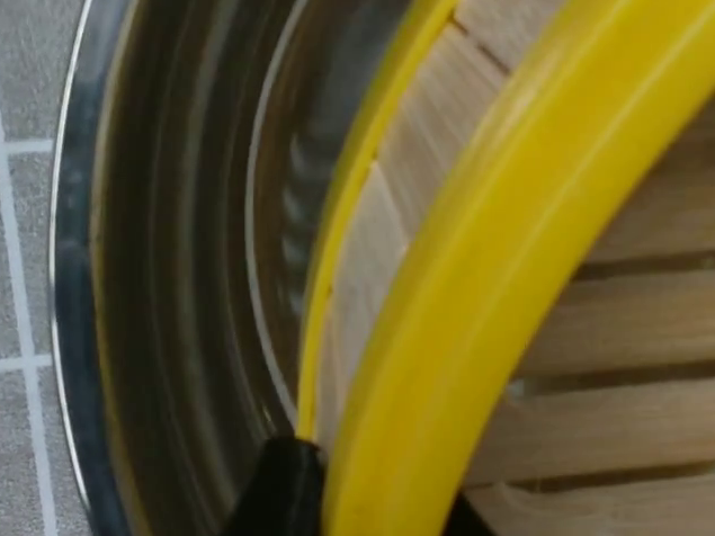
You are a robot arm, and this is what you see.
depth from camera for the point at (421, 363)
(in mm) 75
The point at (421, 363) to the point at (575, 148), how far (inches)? 0.8
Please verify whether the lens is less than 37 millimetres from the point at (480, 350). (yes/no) No
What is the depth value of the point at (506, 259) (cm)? 7.0
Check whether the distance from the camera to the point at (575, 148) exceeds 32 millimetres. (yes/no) Yes
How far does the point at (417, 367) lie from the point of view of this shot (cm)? 7.5
